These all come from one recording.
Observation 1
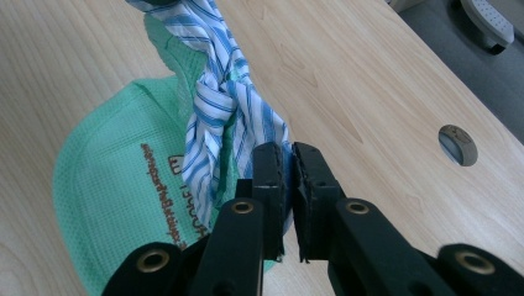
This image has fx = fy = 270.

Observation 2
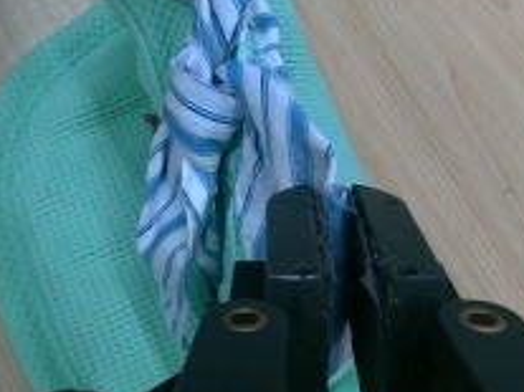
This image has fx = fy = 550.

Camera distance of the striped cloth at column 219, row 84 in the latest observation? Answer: about 10.3 cm
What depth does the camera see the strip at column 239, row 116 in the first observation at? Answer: about 9.7 cm
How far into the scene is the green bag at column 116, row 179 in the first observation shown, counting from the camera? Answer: about 19.3 cm
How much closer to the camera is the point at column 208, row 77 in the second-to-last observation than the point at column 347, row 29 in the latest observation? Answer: 13.6 cm
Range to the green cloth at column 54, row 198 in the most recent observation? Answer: about 18.3 cm
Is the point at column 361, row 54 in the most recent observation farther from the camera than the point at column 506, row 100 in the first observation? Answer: no
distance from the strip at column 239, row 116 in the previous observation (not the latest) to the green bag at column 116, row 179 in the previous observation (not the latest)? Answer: about 14.0 cm
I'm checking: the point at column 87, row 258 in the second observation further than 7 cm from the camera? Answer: yes
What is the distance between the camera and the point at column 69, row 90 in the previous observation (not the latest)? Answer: about 21.3 cm
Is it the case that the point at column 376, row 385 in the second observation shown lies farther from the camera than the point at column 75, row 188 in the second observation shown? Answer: no
